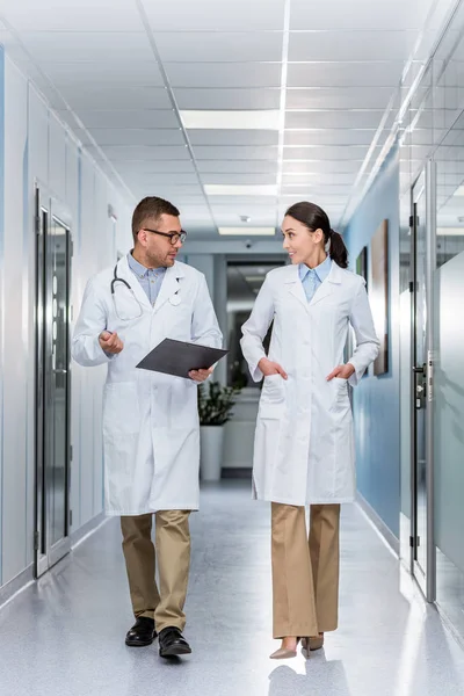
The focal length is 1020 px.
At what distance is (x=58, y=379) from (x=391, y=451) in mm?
2152

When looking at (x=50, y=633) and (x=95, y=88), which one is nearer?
(x=50, y=633)

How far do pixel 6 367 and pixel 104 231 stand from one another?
309 cm

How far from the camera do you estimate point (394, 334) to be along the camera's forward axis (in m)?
6.28

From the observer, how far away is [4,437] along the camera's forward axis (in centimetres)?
443

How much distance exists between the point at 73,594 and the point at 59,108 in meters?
2.61

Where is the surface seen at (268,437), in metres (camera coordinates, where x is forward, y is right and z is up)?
(3.39, 0.12, -0.30)

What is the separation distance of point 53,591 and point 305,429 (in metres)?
1.94

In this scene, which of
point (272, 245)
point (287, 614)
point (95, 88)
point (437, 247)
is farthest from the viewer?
point (272, 245)

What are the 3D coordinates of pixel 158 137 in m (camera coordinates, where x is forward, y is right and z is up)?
(6.29, -0.46, 1.30)

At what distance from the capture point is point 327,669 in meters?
3.32

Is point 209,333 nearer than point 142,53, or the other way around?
point 209,333

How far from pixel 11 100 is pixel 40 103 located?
0.64 meters

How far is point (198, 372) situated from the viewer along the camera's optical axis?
3.44m

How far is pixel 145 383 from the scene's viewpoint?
3469mm

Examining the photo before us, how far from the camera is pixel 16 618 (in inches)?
163

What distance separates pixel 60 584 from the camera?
4883 mm

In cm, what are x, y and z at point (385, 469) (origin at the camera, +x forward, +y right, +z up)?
(670, 101, -80)

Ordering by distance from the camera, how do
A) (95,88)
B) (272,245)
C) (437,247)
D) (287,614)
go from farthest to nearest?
(272,245) → (95,88) → (437,247) → (287,614)

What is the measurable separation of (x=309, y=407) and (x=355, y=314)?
39 centimetres

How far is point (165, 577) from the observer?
11.1 feet

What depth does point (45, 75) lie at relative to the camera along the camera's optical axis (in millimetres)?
4934
